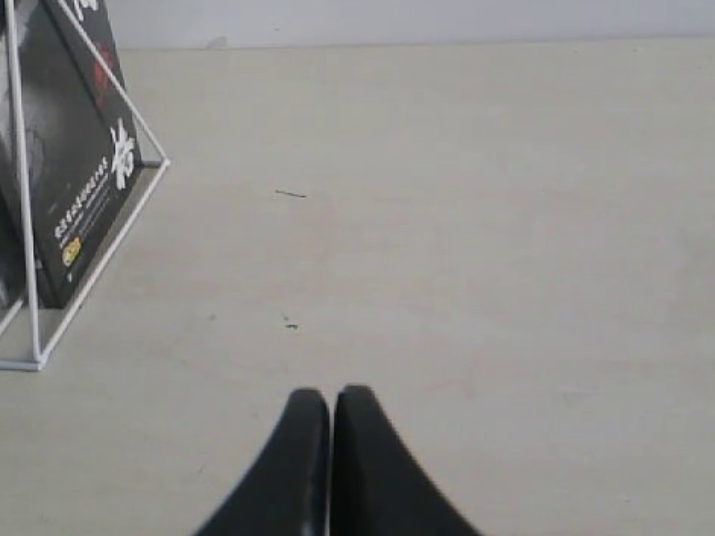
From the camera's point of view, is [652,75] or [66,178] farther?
[652,75]

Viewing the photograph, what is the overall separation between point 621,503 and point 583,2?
448 mm

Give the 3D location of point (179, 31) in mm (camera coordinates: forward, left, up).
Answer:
(652, 157, 209)

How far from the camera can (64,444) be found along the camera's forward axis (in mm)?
331

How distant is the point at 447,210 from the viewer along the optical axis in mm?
450

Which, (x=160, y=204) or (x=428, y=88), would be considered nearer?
(x=160, y=204)

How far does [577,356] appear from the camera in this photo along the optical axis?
354mm

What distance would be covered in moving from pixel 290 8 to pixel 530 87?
8.41 inches

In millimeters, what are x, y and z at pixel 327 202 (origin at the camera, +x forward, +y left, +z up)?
(462, 19, 41)

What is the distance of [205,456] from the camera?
0.321 metres

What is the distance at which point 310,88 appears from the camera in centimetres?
58.6

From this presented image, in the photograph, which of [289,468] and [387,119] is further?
[387,119]

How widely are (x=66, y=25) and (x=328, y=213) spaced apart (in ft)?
0.590

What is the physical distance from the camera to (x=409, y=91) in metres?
0.571

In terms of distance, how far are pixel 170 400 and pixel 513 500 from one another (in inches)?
6.23

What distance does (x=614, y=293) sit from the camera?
0.386 metres

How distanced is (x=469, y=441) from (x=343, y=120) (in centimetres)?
29.3

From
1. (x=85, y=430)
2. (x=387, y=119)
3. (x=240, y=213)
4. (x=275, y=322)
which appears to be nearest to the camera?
(x=85, y=430)

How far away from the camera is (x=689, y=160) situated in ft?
1.567

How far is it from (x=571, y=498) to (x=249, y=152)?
1.042ft

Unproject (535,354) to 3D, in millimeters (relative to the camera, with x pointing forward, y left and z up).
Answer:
(356, -83, -41)

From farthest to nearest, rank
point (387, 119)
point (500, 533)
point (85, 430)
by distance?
1. point (387, 119)
2. point (85, 430)
3. point (500, 533)

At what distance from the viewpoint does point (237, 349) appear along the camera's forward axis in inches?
14.59
